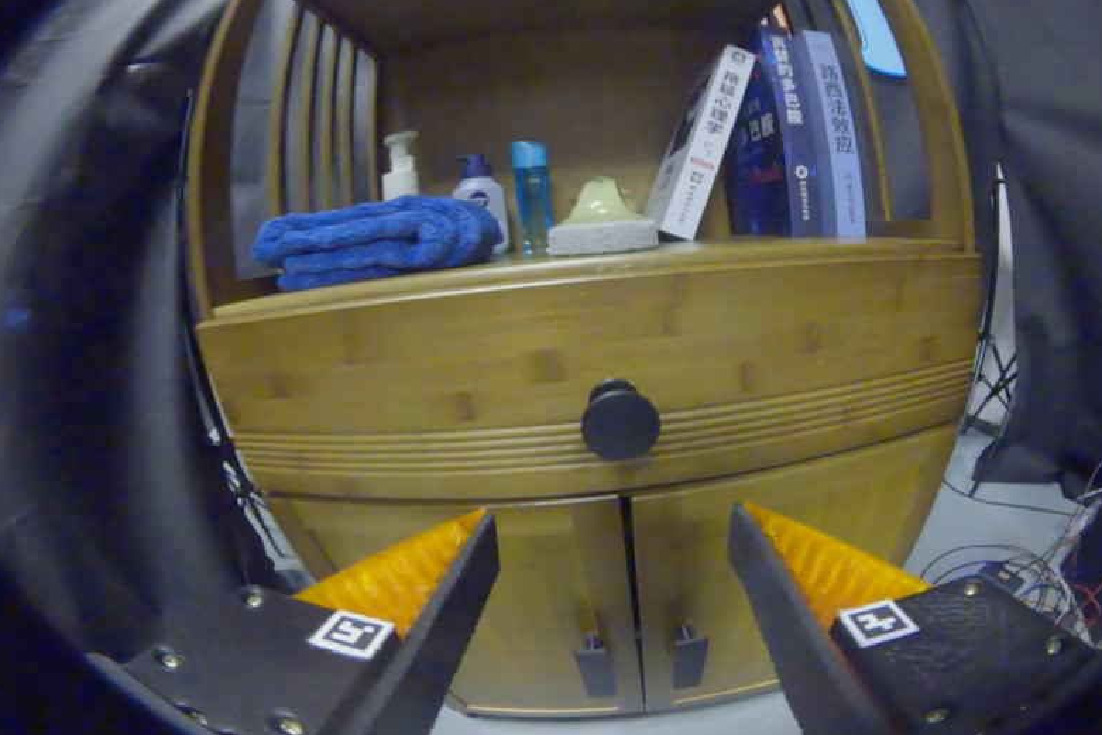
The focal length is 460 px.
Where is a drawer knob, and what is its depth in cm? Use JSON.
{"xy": [618, 416], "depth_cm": 21.3}
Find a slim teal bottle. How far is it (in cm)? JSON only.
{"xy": [529, 151], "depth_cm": 46.3}
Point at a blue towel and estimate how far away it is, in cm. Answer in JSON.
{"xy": [416, 233], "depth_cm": 28.4}
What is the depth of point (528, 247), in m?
0.513
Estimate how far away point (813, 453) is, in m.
0.275
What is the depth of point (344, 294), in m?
0.233
